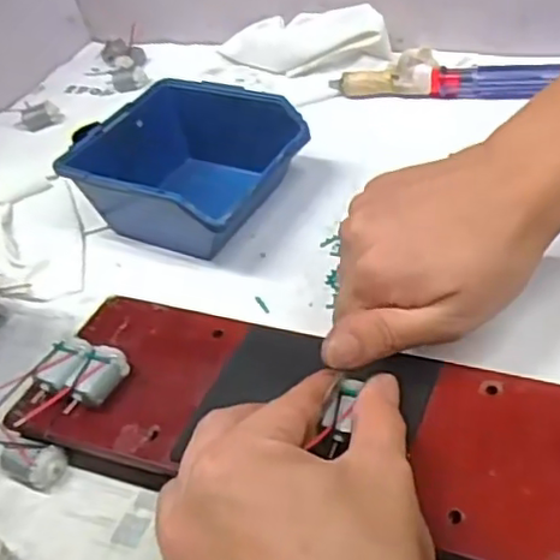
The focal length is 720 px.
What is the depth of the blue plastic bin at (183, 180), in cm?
47.0
